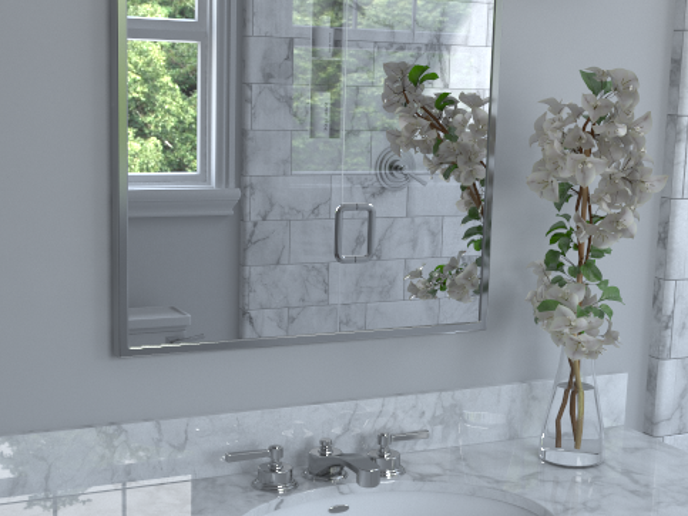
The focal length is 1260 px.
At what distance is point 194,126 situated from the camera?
2031 millimetres

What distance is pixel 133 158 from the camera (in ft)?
6.54

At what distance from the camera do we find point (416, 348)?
2302 millimetres

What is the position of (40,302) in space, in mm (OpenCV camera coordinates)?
(-473, 71, 1990)

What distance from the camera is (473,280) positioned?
7.56ft

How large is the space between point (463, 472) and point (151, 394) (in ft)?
1.83

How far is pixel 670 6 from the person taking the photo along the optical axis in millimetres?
2440

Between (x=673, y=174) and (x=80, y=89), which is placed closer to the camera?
(x=80, y=89)

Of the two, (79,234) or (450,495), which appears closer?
(79,234)

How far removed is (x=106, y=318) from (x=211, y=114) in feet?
1.21

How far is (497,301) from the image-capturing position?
237 centimetres

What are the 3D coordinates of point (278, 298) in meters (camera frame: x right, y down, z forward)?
(-0.11, 0.07, 2.14)

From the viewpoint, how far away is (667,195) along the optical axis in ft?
8.14

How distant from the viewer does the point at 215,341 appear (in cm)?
210

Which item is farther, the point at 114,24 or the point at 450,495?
the point at 450,495

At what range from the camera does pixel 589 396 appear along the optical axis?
2.24 meters

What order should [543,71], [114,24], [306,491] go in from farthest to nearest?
[543,71]
[306,491]
[114,24]

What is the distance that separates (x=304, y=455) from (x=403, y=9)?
789 mm

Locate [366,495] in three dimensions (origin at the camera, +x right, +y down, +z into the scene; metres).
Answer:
(0.04, 0.41, 2.14)

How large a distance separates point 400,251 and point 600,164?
16.1 inches

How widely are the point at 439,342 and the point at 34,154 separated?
0.81 metres

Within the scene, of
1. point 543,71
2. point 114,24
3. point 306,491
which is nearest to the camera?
point 114,24

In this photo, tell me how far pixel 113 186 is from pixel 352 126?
1.37ft
